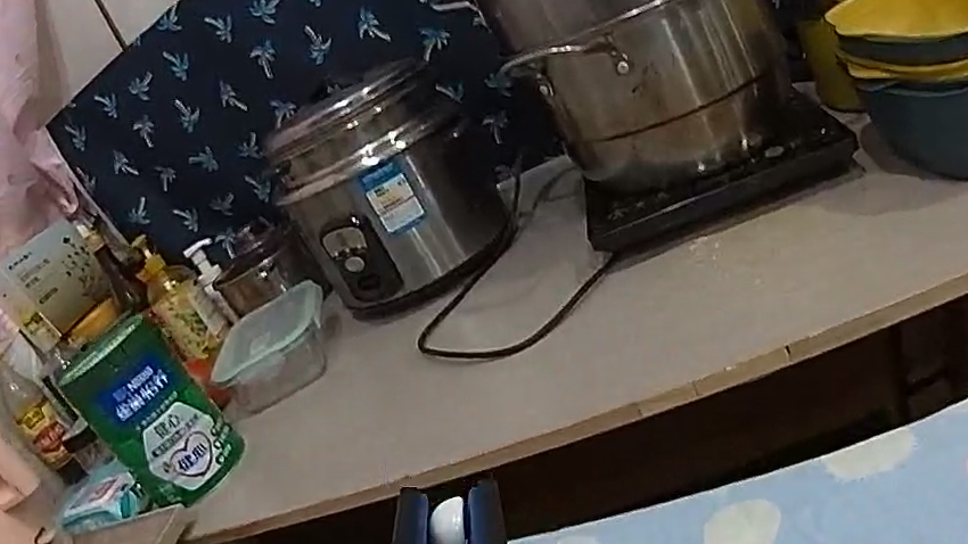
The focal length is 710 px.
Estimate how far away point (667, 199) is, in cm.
63.5
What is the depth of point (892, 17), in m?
0.538
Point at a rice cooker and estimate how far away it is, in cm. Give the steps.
Position in the image: (385, 173)
Endpoints: (330, 94), (456, 281)
Apparent size = sqrt((456 - 330)^2 + (281 - 94)^2) = 225 px
Real size: about 25.7 cm
Distance = focal length * real size / apparent size = 710 * 25.7 / 225 = 81.1 cm
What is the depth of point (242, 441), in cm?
75.4
